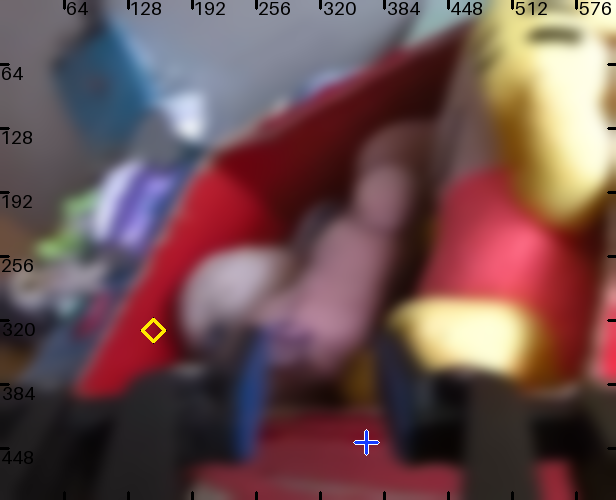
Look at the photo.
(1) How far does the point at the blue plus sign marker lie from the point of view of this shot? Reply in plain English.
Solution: Roughly 7 inches from the viewpoint.
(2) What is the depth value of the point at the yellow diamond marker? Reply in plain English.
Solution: About 15 inches.
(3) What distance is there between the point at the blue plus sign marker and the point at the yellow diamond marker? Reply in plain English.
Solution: 9 inches or so.
